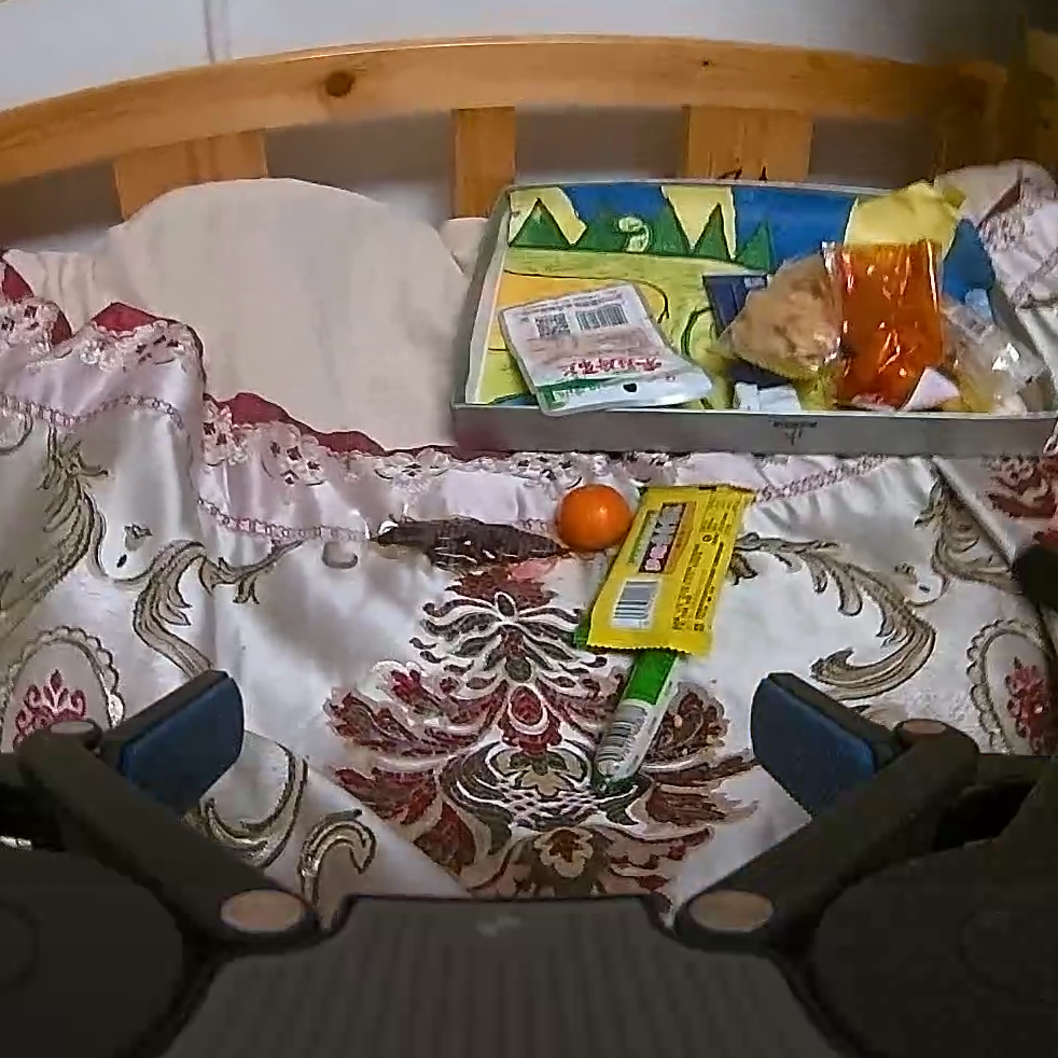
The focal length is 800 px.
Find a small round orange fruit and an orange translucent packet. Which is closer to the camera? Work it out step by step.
Small round orange fruit: pixel (593, 517), depth ≈ 37.3 cm
Orange translucent packet: pixel (887, 321), depth ≈ 41.4 cm
Compare the depths: 37.3 < 41.4
Closer to the camera: small round orange fruit
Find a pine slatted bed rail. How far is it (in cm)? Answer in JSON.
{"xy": [386, 79], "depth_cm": 52.4}
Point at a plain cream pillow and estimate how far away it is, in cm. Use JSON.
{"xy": [289, 289], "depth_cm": 50.1}
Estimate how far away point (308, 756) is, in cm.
28.2
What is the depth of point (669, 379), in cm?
42.1
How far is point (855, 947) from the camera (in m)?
0.051
